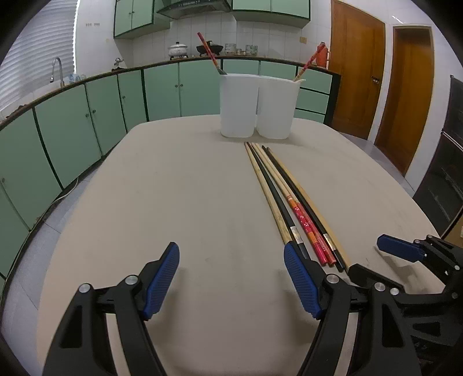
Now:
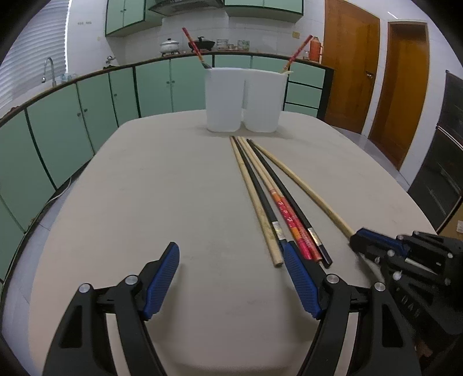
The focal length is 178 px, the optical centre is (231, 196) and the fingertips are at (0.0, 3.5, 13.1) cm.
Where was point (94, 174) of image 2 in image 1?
[106, 177]
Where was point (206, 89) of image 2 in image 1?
[221, 95]
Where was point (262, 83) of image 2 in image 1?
[276, 90]
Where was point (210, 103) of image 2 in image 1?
[225, 109]
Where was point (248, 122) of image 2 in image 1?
[261, 128]
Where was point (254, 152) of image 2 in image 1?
[269, 158]
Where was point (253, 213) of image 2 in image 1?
[271, 218]
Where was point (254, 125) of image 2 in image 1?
[267, 131]
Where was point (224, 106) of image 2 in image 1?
[238, 112]
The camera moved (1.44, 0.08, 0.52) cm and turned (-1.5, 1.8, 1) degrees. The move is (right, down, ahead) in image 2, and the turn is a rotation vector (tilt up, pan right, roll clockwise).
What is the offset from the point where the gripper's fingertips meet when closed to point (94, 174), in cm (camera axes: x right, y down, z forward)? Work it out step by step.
In image 1: (106, 177)
Lens distortion: too large to triangulate
Depth ≈ 21.9 cm
Right of the camera ≈ -21.7 cm
Down from the camera ≈ -3.4 cm
From the fingertips = (right, down, depth) − fingertips = (-21.7, -3.4, 21.9) − (0.0, 3.5, 13.1) = (-21.7, -6.9, 8.8) cm
Between the fingers? no
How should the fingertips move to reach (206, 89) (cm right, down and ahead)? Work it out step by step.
In image 1: (221, 95)
Lens distortion: too large to triangulate
Depth ≈ 27.0 cm
Right of the camera ≈ -4.4 cm
Down from the camera ≈ -18.9 cm
From the fingertips = (right, down, depth) − fingertips = (-4.4, -18.9, 27.0) − (0.0, 3.5, 13.1) = (-4.4, -22.4, 13.9) cm
Between the fingers? no
